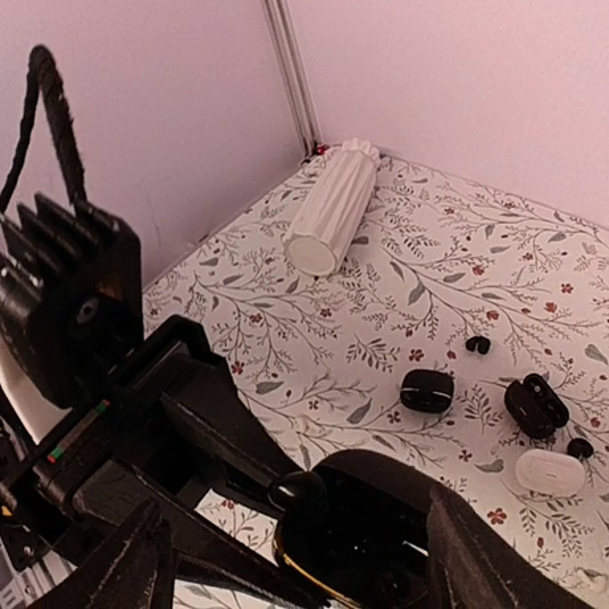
In this photo, the way the white case at 551,471 must go, left or right, to reach the white ribbed cylinder is left.
If the robot picked up the earbud, it would carry it to the white case at 551,471 by moving it to the right in the frame.
Compared with the earbud, the white case at 551,471 is, in distance from the camera, farther.
toward the white case at 551,471, the camera-relative depth direction for the white ribbed cylinder: closer
the on-screen vertical direction for getting the white ribbed cylinder to the earbud is down
The way the white ribbed cylinder must go, vertically in the frame, to land at the white case at 551,471 is down.
